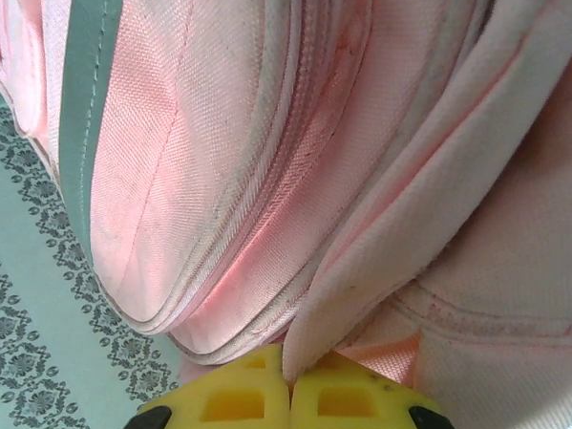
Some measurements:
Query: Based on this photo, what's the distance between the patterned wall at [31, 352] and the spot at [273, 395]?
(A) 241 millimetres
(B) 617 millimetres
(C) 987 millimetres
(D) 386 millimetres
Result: (B) 617 millimetres
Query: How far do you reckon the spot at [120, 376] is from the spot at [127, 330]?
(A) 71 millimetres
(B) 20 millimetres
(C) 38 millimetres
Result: (A) 71 millimetres
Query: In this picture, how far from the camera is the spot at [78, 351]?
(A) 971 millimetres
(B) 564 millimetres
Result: (B) 564 millimetres
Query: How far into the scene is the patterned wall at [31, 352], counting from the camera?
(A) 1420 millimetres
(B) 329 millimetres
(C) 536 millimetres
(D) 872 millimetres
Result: (C) 536 millimetres
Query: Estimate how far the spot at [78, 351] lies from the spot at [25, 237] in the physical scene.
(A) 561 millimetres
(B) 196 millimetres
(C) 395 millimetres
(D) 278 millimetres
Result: (B) 196 millimetres
